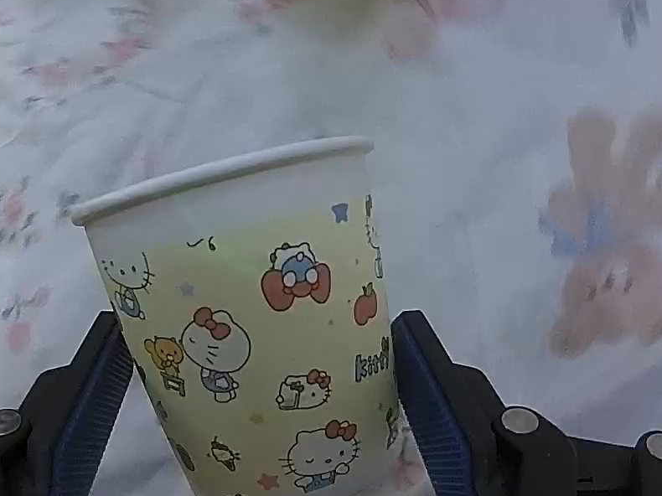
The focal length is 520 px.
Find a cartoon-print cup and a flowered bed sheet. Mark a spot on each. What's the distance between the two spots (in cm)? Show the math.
Cartoon-print cup: pixel (241, 273), depth ≈ 8.7 cm
Flowered bed sheet: pixel (656, 99), depth ≈ 13.0 cm
Difference in the image plane ≈ 13.9 cm
Depth difference = 13.0 - 8.7 = 4.3 cm
Straight-line distance = √(difference in the image plane² + depth difference²) = √(13.9² + 4.3²) = 14.5 cm
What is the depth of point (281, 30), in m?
0.217
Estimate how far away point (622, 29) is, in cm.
13.8
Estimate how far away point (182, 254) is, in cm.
8.7
